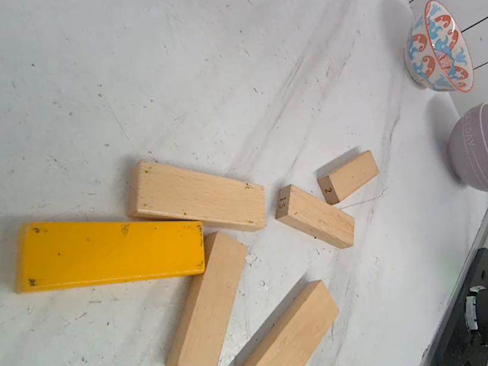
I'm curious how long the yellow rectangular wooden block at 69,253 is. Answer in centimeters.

9.1

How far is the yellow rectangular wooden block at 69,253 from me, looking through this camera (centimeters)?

19.1

